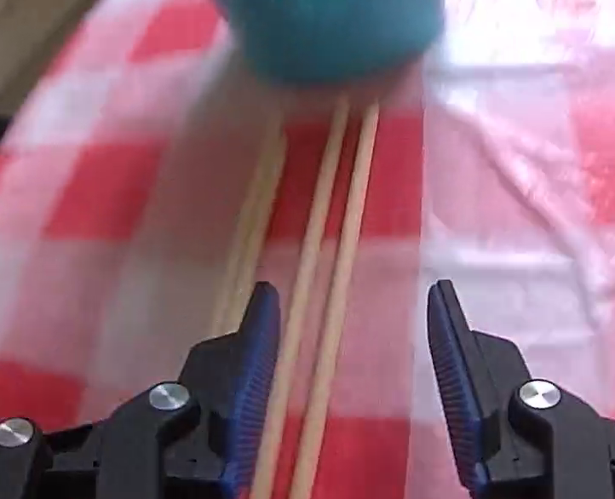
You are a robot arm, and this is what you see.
The camera is separated from the spot at x=228, y=479 by 7cm.
Of the spot at x=363, y=309 and the spot at x=418, y=129, the lower depth value goes to the spot at x=363, y=309.
Measured from the camera, the farther of the spot at x=78, y=187 and the spot at x=23, y=41 is the spot at x=23, y=41.
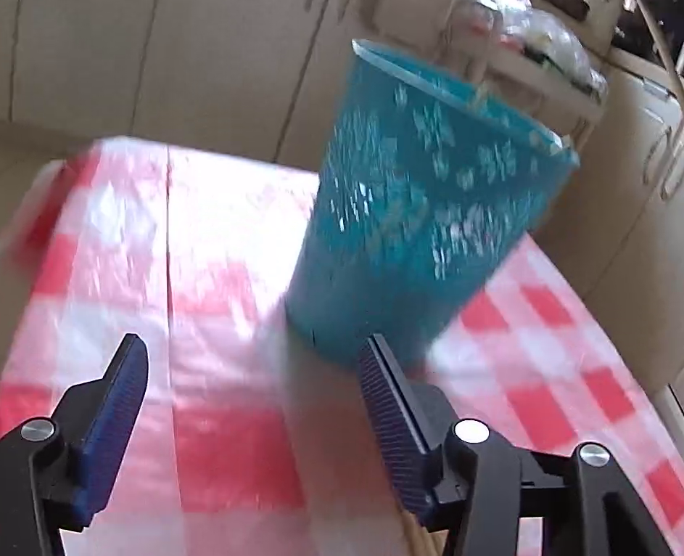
The camera is separated from the spot at x=565, y=215 by 108cm.
Of the spot at x=400, y=432 and the spot at x=183, y=141, the lower depth value goes to the spot at x=400, y=432.
Measured from the camera, the farther of the spot at x=249, y=49 and the spot at x=474, y=406 is the spot at x=249, y=49.
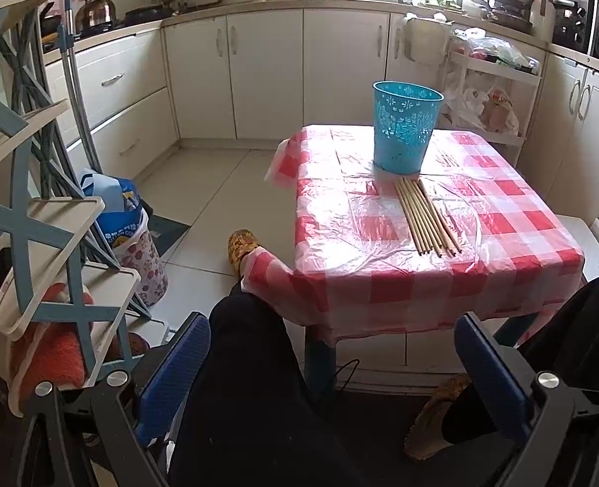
The camera is separated from the spot at x=198, y=100 by 143cm.
Of the spot at x=123, y=138 and the spot at x=105, y=368, the lower depth value goes to the spot at x=105, y=368.
Measured from the camera, the farther of the spot at x=519, y=386 and the spot at x=448, y=310 is the spot at x=448, y=310.
